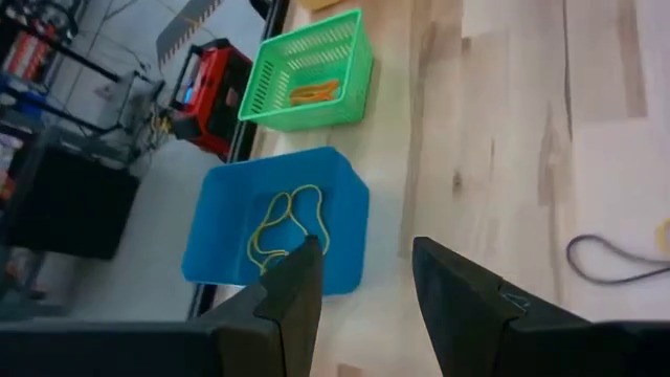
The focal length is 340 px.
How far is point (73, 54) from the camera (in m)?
2.635
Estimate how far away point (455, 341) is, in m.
0.076
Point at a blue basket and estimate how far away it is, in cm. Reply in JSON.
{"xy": [278, 226], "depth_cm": 38.4}
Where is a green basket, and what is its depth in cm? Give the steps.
Pixel: (309, 72)
Edge pixels: (248, 80), (372, 63)
Apparent size = sqrt((372 - 248)^2 + (80 - 63)^2) = 125 px
Actual size: about 15.3 cm
Distance from the camera = focal length * actual size / apparent size = 340 * 15.3 / 125 = 41.6 cm
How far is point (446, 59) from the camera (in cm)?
33.7
